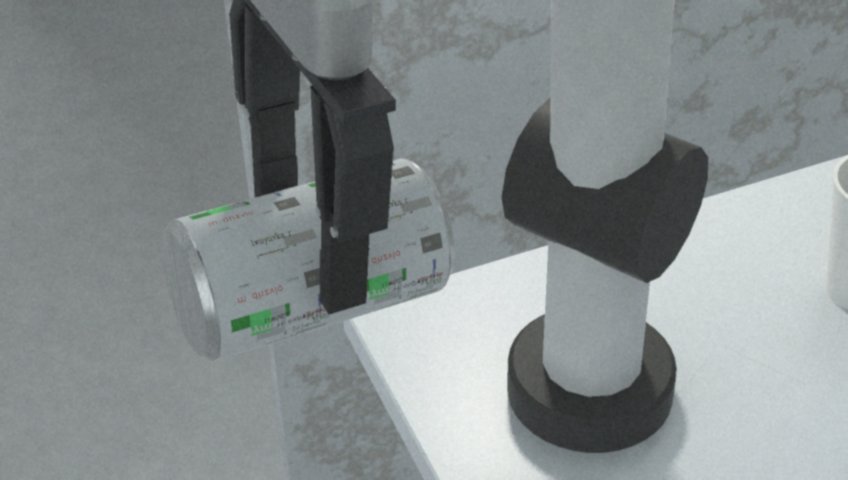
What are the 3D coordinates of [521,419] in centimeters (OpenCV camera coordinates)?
(7.0, 12.9, 106.7)

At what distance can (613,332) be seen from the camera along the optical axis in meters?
1.005

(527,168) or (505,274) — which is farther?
(505,274)

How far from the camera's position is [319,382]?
1532mm

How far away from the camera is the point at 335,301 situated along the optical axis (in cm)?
65.1

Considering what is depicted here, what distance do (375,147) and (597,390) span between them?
19.62 inches

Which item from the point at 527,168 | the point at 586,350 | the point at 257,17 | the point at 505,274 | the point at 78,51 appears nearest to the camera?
the point at 257,17

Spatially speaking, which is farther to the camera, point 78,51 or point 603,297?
point 78,51

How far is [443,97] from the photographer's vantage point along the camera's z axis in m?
1.360

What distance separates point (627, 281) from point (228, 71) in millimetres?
2018

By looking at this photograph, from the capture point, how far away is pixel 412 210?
2.216ft

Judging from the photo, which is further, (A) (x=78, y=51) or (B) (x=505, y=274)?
(A) (x=78, y=51)

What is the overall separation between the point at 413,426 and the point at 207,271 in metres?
0.461

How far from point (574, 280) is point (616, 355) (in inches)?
2.94

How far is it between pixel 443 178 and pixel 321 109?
83.5 centimetres

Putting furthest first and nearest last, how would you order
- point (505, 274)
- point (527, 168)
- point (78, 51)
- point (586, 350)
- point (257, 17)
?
point (78, 51) → point (505, 274) → point (586, 350) → point (527, 168) → point (257, 17)

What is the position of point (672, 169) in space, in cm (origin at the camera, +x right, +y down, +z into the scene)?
(15.1, -4.3, 90.7)

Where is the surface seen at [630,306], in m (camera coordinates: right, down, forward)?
(0.138, 0.044, 0.995)

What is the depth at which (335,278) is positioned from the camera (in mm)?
642

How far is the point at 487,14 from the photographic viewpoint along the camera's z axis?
4.332ft

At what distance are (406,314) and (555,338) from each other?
6.63 inches

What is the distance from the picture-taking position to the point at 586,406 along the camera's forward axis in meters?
1.039

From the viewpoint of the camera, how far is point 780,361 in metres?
1.115
